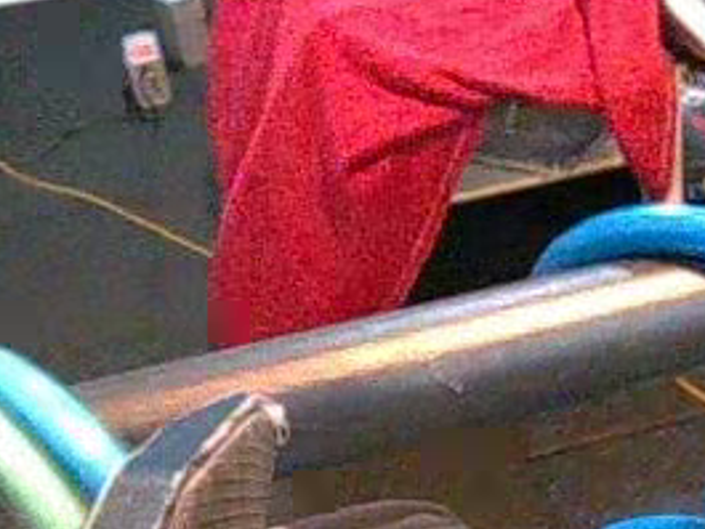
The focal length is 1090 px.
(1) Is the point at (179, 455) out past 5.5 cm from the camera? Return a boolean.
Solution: true
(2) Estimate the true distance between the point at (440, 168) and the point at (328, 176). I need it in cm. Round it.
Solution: about 11 cm
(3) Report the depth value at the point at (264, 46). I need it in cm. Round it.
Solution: about 131 cm
